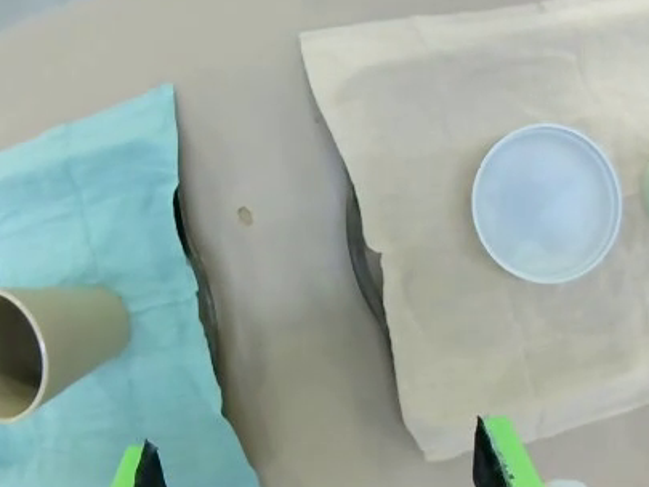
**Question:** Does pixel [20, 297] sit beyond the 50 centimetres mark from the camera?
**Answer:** No.

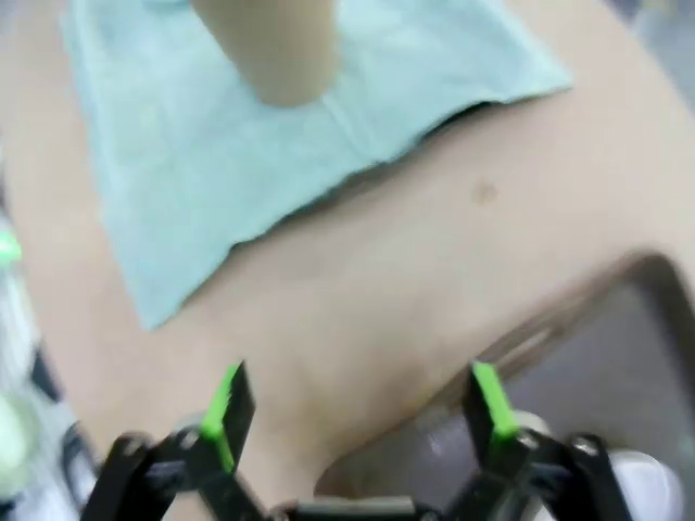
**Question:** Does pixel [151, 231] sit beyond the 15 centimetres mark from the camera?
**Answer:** Yes.

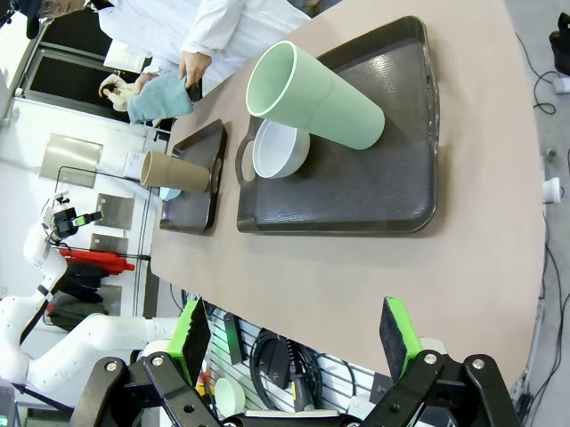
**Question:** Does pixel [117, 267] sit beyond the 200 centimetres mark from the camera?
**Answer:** Yes.

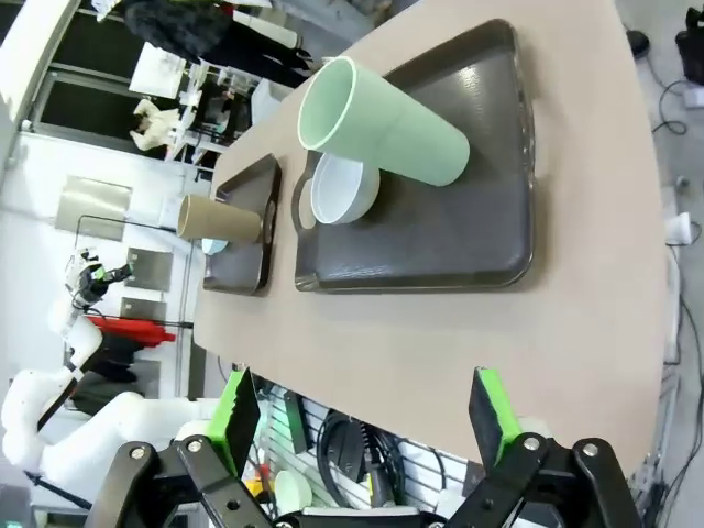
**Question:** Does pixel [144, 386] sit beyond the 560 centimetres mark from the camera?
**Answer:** No.

